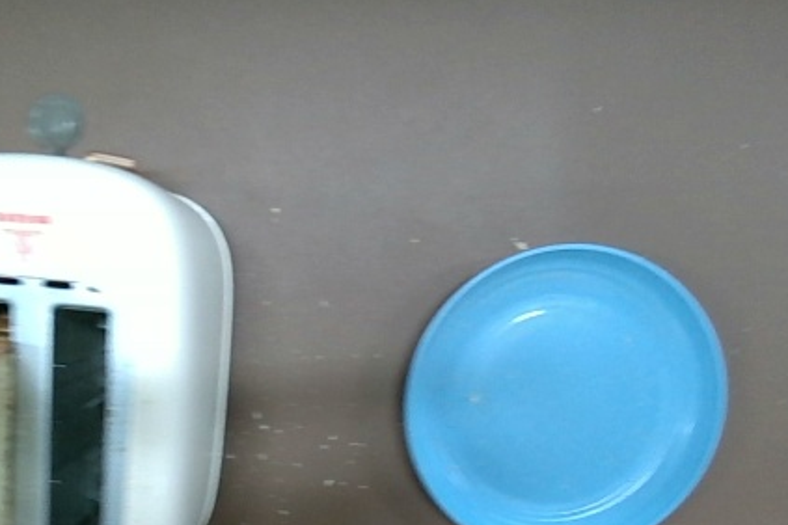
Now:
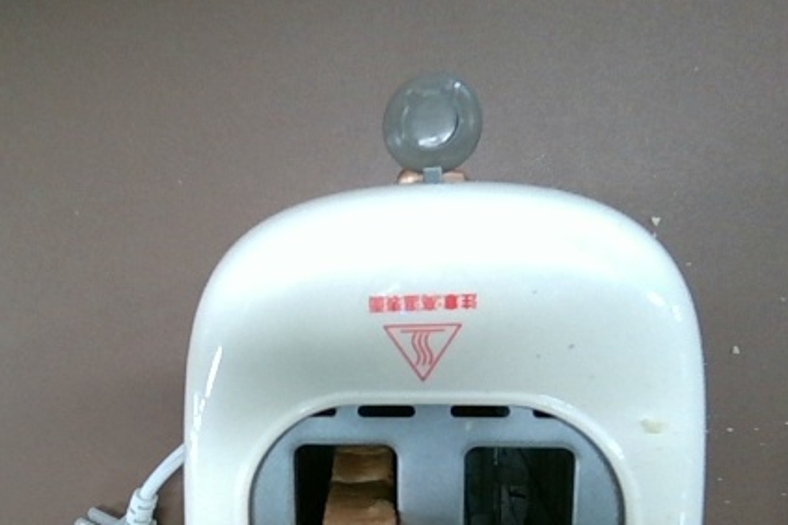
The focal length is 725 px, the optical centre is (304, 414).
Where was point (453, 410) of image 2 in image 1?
[46, 283]
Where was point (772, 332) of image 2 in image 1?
[347, 293]
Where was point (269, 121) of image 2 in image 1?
[16, 106]
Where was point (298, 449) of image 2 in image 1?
out of view
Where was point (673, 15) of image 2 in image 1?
[291, 77]
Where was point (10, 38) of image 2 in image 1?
out of view
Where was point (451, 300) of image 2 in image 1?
[40, 219]
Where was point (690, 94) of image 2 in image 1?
[300, 129]
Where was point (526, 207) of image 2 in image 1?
[87, 173]
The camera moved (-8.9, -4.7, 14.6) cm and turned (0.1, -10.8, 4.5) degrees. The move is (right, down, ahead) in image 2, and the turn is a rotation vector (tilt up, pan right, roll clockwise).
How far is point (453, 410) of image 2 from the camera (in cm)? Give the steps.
Match in image 1: (46, 283)
Lens distortion: small
Without the rotation = (46, 283) rotated by (-0.1, 10.8, -4.5) degrees = (183, 305)
Disparity in x = 183 - 453 = -270 px
Pixels from centre = 183 - 304 = -121 px
Depth = (focal length * move right - pixels from centre * move ahead) / disparity = (725 * (-8.9) - (-121) * 14.6) / (-270) = (-6452.5 - (-1766.6)) / (-270) = -4685.9 / (-270) = 17.4 cm
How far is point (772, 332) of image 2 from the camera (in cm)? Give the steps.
Match in image 1: (347, 293)
Lens distortion: small
Without the rotation = (347, 293) rotated by (-0.1, 10.8, -4.5) degrees = (477, 282)
Disparity in x = 477 - 772 = -295 px
Pixels from centre = 477 - 304 = 173 px
Depth = (focal length * move right - pixels from centre * move ahead) / disparity = (725 * (-8.9) - 173 * 14.6) / (-295) = (-6452.5 - 2525.8) / (-295) = -8978.3 / (-295) = 30.4 cm
